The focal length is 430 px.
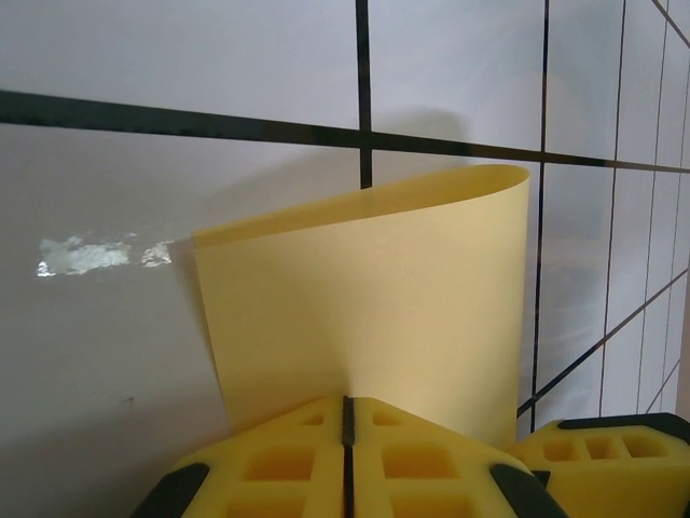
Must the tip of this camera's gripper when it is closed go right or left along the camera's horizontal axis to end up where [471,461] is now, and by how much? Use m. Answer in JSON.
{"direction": "right", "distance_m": 0.018}

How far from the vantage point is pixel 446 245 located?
0.10 m

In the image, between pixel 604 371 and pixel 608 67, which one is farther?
pixel 604 371

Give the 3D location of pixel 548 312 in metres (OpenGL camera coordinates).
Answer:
(0.088, -0.022, -0.181)

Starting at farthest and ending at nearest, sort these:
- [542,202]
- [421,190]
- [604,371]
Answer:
[604,371], [542,202], [421,190]

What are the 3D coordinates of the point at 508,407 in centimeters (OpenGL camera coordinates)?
(5.2, -4.6, -13.4)

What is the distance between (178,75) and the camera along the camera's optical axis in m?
0.07

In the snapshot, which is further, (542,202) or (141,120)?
(542,202)

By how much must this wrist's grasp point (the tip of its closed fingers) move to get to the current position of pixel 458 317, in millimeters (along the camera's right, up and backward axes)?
(27, 20, -12)

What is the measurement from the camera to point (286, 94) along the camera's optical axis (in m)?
0.08

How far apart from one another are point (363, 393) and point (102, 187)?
0.07 m

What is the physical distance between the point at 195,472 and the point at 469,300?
2.85 inches

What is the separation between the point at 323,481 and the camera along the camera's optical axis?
6.0 centimetres

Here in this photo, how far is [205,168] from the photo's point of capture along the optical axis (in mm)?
71

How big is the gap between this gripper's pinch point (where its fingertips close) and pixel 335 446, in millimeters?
25

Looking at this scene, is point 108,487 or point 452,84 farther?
point 452,84

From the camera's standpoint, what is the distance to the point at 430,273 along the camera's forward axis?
0.316 feet

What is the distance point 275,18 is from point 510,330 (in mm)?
99

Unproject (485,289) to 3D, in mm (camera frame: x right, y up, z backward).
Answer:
(37, -7, -109)

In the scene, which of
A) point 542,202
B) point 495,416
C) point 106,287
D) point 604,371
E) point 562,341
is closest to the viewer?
point 106,287

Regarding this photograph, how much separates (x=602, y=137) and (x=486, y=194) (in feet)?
0.51

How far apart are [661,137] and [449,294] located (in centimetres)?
30.8

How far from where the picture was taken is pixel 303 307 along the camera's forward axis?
8.1cm

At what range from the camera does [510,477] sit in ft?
0.20

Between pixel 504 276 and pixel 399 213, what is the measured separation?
0.04 metres

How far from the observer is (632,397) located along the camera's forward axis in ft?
1.02

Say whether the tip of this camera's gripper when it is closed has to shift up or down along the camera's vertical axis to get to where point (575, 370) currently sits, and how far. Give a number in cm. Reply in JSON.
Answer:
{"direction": "down", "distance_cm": 2.1}
